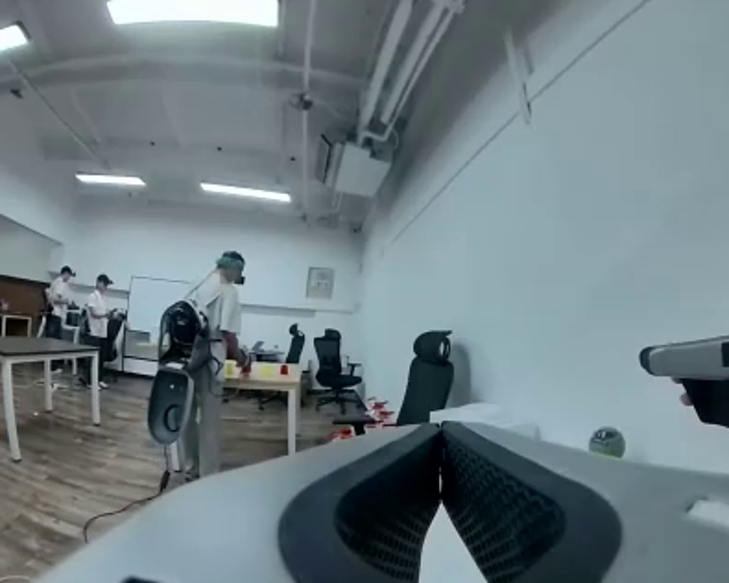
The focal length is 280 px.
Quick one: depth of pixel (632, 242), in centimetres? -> Maybe 52.6 centimetres.
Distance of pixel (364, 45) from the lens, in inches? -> It's roughly 84.4 inches from the lens.
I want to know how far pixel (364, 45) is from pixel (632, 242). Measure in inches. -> About 111.1 inches apart.
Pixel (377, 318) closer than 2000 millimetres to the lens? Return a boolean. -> False
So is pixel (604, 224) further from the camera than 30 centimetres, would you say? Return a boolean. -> True
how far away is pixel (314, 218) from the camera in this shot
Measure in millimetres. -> Somewhere near 5382 millimetres.
